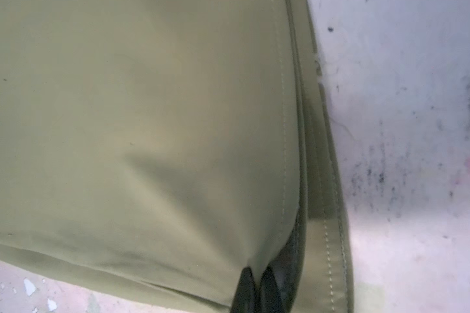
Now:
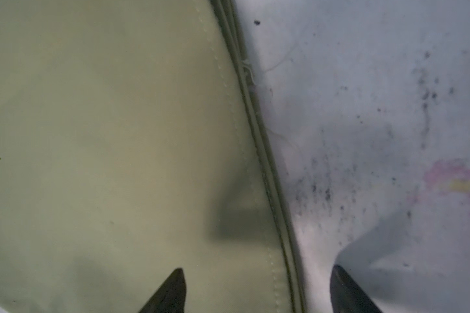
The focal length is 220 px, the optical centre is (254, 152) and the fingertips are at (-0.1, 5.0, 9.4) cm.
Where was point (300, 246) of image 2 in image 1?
[351, 223]
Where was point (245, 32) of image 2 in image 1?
[319, 36]
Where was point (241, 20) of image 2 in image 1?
[316, 26]
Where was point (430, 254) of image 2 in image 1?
[466, 227]
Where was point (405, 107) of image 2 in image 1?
[454, 106]
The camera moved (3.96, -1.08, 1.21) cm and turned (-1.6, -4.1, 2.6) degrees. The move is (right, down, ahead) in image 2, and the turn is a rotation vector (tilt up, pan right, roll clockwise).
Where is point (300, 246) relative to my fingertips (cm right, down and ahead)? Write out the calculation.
Match in image 1: (351, 223)
Lens distortion: small
Without the rotation = (351, 223) rotated by (1.6, 4.1, -2.6) degrees = (373, 214)
Shift in x = 373 - 300 = 73 px
Pixels from centre = 373 - 254 = 119 px
Depth = (focal length * move right - pixels from centre * move ahead) / shift = (220 * 3.96 - 119 * 1.21) / 73 = (871.2 - 143.99) / 73 = 727.21 / 73 = 10.0 cm
Right of the camera: about 2.1 cm
Down from the camera: about 4.0 cm
From the fingertips = (right, down, depth) - fingertips = (2.1, 4.0, 10.0) - (-0.1, 5.0, 9.4) = (2.2, -1.0, 0.6) cm
Would the fingertips close on that exact spot? maybe
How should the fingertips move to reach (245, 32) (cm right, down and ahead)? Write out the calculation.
Match in image 1: (319, 36)
Lens distortion: small
Without the rotation = (319, 36) rotated by (1.6, 4.1, -2.6) degrees = (332, 22)
Shift in x = 332 - 245 = 87 px
Pixels from centre = 332 - 254 = 78 px
Depth = (focal length * move right - pixels from centre * move ahead) / shift = (220 * 3.96 - 78 * 1.21) / 87 = (871.2 - 94.38) / 87 = 776.82 / 87 = 8.9 cm
Right of the camera: about -0.4 cm
Down from the camera: about -4.6 cm
From the fingertips = (right, down, depth) - fingertips = (-0.4, -4.6, 8.9) - (-0.1, 5.0, 9.4) = (-0.3, -9.6, -0.5) cm
Would the fingertips close on that exact spot? no
